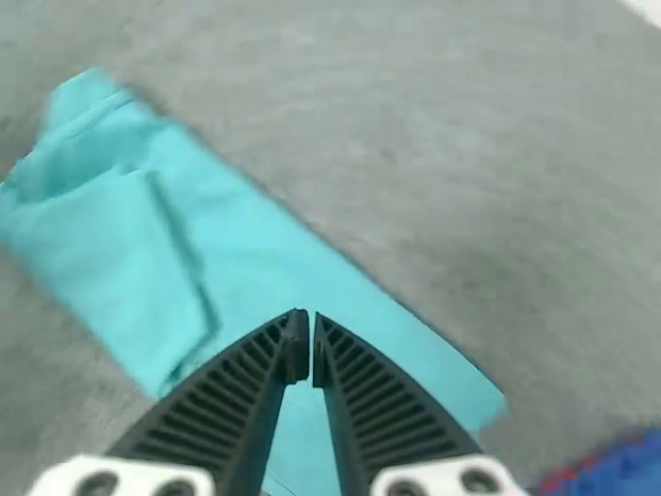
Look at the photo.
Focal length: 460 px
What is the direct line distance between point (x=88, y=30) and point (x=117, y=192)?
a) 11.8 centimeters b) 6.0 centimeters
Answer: a
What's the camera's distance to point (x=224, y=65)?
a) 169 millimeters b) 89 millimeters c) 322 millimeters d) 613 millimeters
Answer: c
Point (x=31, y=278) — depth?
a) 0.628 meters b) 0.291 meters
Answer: b
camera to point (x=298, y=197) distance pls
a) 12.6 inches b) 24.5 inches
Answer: a
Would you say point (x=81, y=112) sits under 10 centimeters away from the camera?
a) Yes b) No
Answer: b
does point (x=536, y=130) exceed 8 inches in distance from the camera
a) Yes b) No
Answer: a
